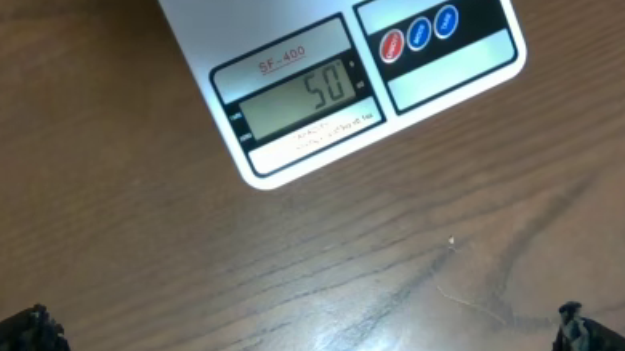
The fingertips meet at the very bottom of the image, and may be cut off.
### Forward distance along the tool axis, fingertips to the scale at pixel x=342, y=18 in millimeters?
Depth-wise, along the approach, the scale lies in front of the fingers by 173 millimeters.

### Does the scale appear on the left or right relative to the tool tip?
Aligning the TCP with the scale requires a shift to the right.

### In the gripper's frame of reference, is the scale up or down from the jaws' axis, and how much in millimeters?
Relative to where the jaws point in the wrist view, the scale is 27 millimeters up.

